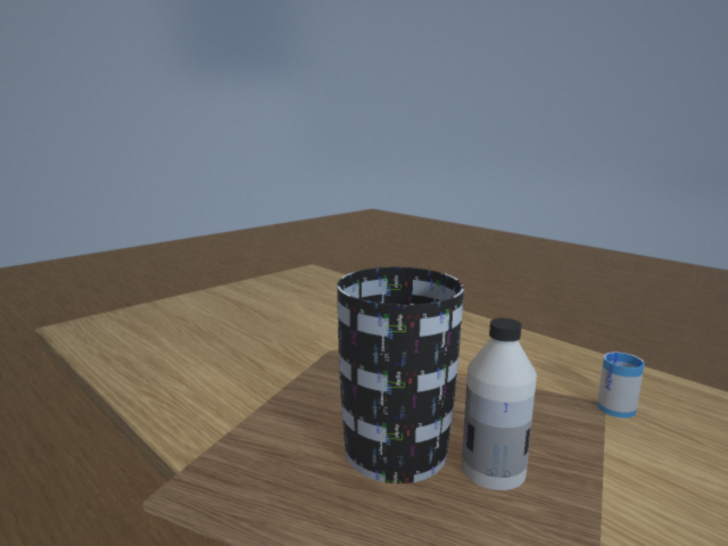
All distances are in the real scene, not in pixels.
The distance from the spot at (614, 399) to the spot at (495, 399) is 244 millimetres.
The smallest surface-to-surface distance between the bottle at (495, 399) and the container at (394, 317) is 10 millimetres.
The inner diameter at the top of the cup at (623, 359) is 42 millimetres.
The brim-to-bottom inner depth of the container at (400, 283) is 191 millimetres.
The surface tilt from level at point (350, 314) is 90 deg.
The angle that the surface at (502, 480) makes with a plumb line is 1 deg.
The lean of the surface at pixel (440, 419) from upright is 3 deg.
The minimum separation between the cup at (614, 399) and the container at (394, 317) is 220 millimetres.
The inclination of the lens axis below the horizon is 16 deg.
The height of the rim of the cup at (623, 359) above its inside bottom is 66 millimetres.
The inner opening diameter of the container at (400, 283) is 124 millimetres.
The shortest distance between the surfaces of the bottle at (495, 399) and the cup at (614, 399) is 169 millimetres.
